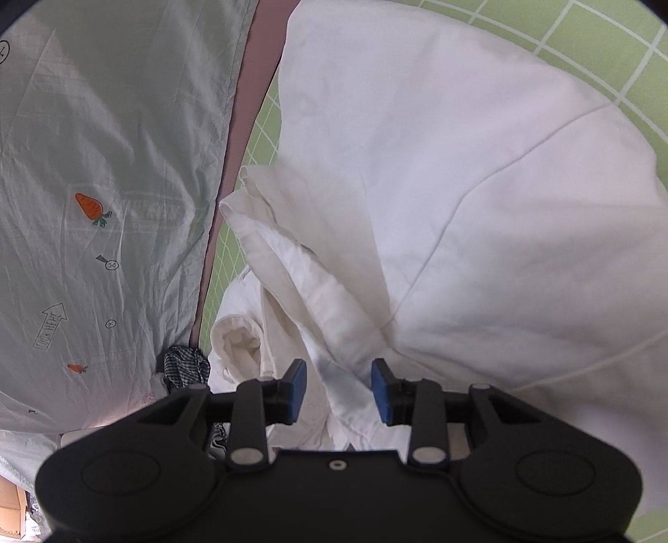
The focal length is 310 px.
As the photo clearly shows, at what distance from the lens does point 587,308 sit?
75 millimetres

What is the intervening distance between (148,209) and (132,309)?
27.1 cm

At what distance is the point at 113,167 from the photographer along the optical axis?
29.2cm

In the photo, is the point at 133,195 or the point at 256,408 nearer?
the point at 256,408

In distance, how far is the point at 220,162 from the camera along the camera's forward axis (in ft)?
1.205

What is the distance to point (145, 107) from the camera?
0.865ft

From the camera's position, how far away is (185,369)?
2.250ft

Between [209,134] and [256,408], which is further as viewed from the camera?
[209,134]

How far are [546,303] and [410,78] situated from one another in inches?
4.29

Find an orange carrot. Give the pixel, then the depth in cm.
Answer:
(89,207), 31.1 cm

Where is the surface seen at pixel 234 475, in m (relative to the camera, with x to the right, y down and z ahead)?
(-0.020, 0.035, 0.049)

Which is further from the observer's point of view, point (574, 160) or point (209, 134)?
point (209, 134)

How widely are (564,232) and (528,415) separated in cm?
5.4

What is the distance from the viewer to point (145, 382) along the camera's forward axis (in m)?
0.743

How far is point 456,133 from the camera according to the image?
10.5 cm

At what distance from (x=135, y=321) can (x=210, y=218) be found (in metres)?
0.332

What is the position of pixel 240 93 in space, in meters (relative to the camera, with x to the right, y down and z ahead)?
(-0.118, -0.234, 0.303)

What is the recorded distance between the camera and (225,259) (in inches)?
17.84

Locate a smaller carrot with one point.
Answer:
[76, 368]
